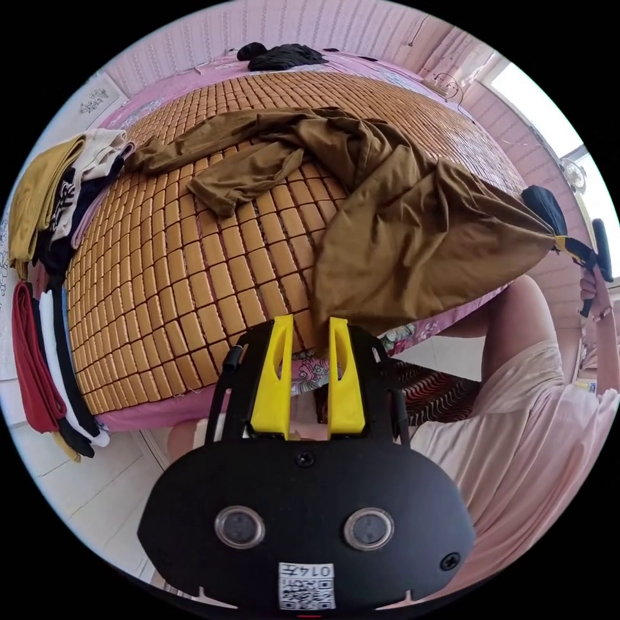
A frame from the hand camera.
bamboo mat position in the image: (174,271)
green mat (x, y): no green mat visible
the spot at pixel (276,217) observed depth: 0.202 metres
